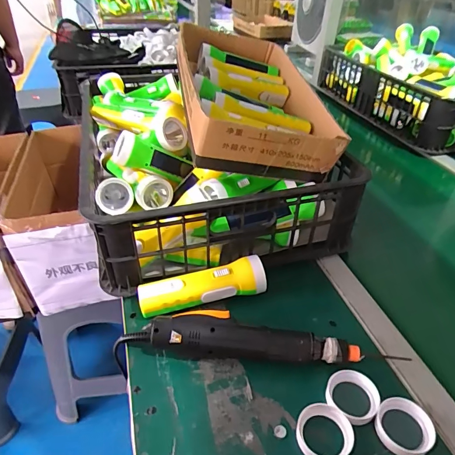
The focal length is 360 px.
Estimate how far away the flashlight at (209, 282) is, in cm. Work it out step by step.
Opposite edges: (138, 304), (265, 272)
Actual size across the view ≈ 17.8 cm
Size in the image = √((265 − 138)² + (304 − 272)²) = 131 px
Depth = focal length × actual size / size in the image = 360 × 17.8 / 131 = 48.9 cm
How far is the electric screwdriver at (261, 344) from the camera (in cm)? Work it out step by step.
Opposite edges: (123, 376), (410, 359)
Actual size across the view ≈ 34.1 cm
Size in the image = √((410 − 123)² + (376 − 359)²) = 288 px
Depth = focal length × actual size / size in the image = 360 × 34.1 / 288 = 42.6 cm
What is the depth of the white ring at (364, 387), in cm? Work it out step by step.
Opposite edges: (330, 376), (376, 414)
Actual size across the view ≈ 6.4 cm
Size in the image = √((376 − 330)² + (414 − 376)²) = 60 px
Depth = focal length × actual size / size in the image = 360 × 6.4 / 60 = 38.4 cm
